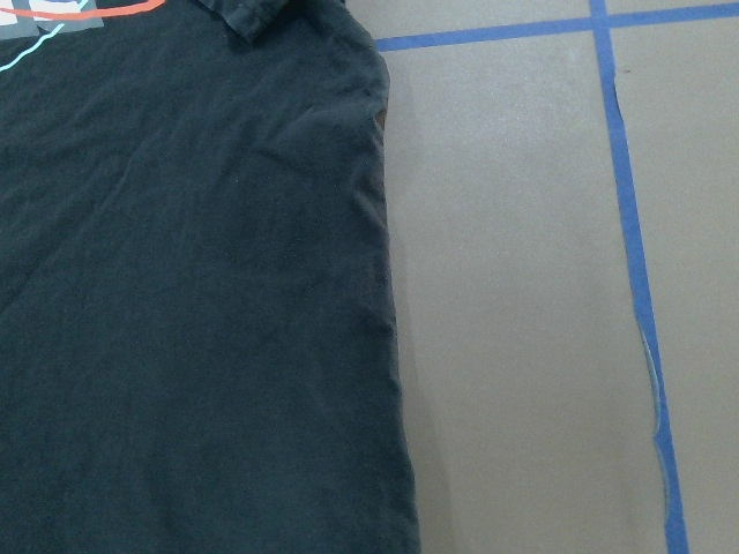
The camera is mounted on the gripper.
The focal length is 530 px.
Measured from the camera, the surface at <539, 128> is 0.330 metres away.
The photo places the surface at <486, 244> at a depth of 0.314 metres.
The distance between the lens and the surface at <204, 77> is 0.367 metres.
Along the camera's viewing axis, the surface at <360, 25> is 0.355 metres out.
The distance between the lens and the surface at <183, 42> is 0.377 metres.
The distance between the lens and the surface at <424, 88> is 0.349 metres.
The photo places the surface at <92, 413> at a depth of 0.313 metres.
